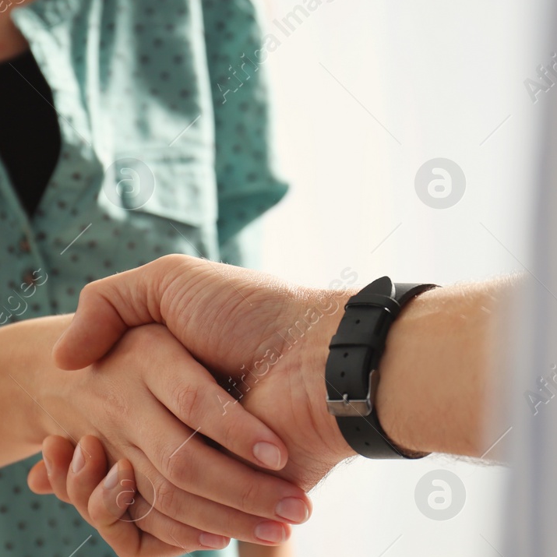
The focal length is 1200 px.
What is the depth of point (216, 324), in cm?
49.6
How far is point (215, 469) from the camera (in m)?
0.478
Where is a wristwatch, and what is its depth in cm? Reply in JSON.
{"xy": [364, 366], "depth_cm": 43.0}
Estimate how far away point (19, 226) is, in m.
0.568
